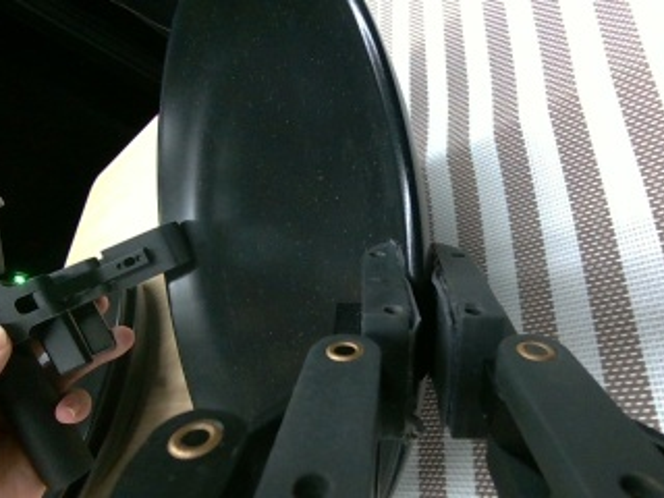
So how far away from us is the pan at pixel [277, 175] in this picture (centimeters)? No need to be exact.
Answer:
20 centimeters
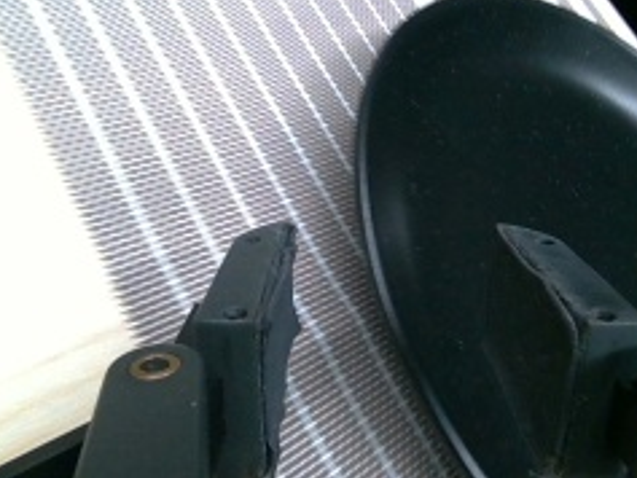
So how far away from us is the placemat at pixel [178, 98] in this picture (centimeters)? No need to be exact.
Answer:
16 centimeters
